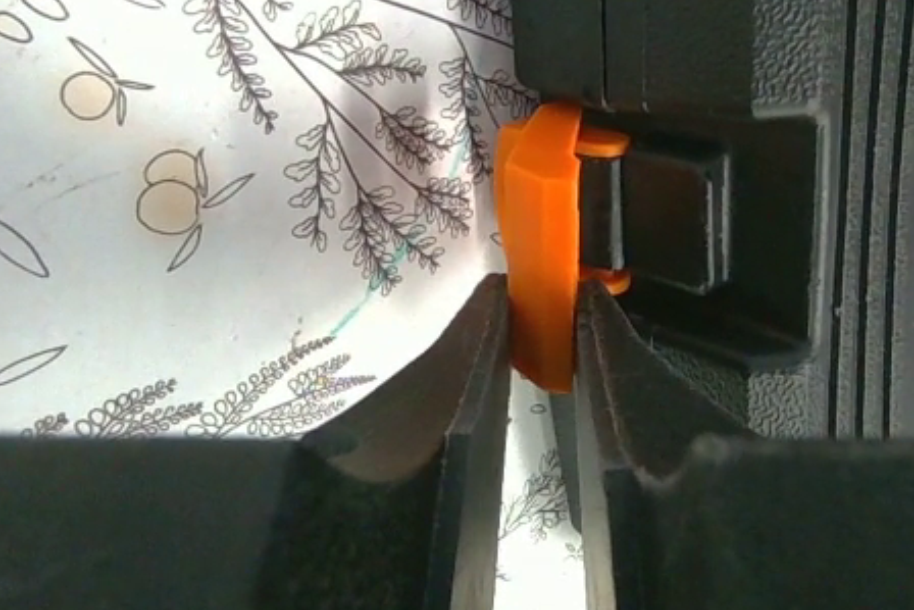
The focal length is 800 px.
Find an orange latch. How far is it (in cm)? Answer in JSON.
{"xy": [539, 170], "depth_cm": 13.1}
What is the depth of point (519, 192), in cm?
13.2
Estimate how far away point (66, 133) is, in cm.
11.0
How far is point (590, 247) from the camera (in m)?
0.148
